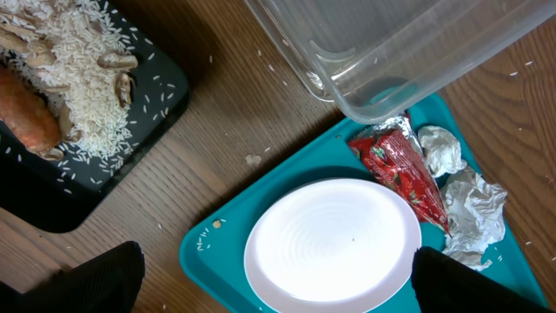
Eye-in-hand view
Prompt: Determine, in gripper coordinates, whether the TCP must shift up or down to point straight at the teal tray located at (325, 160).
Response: down

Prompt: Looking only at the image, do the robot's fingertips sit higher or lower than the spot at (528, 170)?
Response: lower

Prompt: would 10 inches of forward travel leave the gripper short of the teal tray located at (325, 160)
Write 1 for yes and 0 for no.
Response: 0

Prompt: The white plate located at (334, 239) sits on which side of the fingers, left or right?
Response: right

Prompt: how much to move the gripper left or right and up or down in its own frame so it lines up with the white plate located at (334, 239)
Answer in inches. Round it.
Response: right: 2 and down: 6

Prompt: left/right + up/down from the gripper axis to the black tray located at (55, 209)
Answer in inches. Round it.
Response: left: 8 and down: 3

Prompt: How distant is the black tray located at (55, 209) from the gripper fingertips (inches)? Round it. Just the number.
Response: 10

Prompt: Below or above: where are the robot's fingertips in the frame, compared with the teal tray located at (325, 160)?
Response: below

